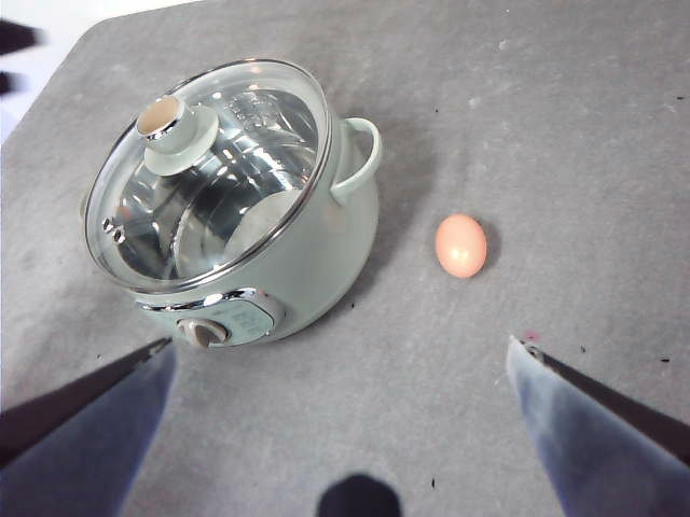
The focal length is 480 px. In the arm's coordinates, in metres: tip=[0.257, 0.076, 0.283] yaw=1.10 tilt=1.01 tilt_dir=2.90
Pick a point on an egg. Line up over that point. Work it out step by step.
Egg: pixel (463, 246)
Going straight down, the gripper lands at: (478, 497)
Error right in the image: about 0.019 m (measured in the arm's xy plane; from this camera angle, the point appears left of the landing spot)
Error up in the image: about 0.180 m
Image right, in the arm's axes = (cos(yaw), sin(yaw)) = (cos(1.10), sin(1.10)) = (0.454, 0.891)
Image up, in the arm's axes = (-sin(yaw), cos(yaw)) = (-0.891, 0.454)
Move = error right * image right + error up * image up = 0.019 * (0.454, 0.891) + 0.180 * (-0.891, 0.454) = (-0.152, 0.099) m
Target = tip + move = (0.257, 0.076) + (-0.152, 0.099) = (0.105, 0.175) m
Length of the move = sqrt((-0.152)^2 + 0.099^2) = 0.181 m
Lined up already (within 0.02 m)? 0.181 >= 0.02, so no
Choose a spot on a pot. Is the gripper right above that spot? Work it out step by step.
Pot: pixel (292, 270)
Going straight down, the gripper lands at: (478, 497)
Error right in the image: about -0.107 m
Error up in the image: about 0.149 m
Image right, in the arm's axes = (cos(yaw), sin(yaw)) = (cos(1.10), sin(1.10)) = (0.454, 0.891)
Image up, in the arm's axes = (-sin(yaw), cos(yaw)) = (-0.891, 0.454)
Move = error right * image right + error up * image up = -0.107 * (0.454, 0.891) + 0.149 * (-0.891, 0.454) = (-0.181, -0.028) m
Target = tip + move = (0.257, 0.076) + (-0.181, -0.028) = (0.076, 0.048) m
Length of the move = sqrt((-0.181)^2 + (-0.028)^2) = 0.183 m
Lined up (within 0.02 m)? 0.183 >= 0.02, so no
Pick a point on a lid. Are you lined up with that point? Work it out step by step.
Lid: pixel (210, 173)
Going straight down, the gripper lands at: (478, 497)
Error right in the image: about -0.218 m
Error up in the image: about 0.298 m
Image right, in the arm's axes = (cos(yaw), sin(yaw)) = (cos(1.10), sin(1.10)) = (0.454, 0.891)
Image up, in the arm's axes = (-sin(yaw), cos(yaw)) = (-0.891, 0.454)
Move = error right * image right + error up * image up = -0.218 * (0.454, 0.891) + 0.298 * (-0.891, 0.454) = (-0.364, -0.059) m
Target = tip + move = (0.257, 0.076) + (-0.364, -0.059) = (-0.107, 0.017) m
Length of the move = sqrt((-0.364)^2 + (-0.059)^2) = 0.369 m
Lined up (within 0.02 m)? 0.369 >= 0.02, so no
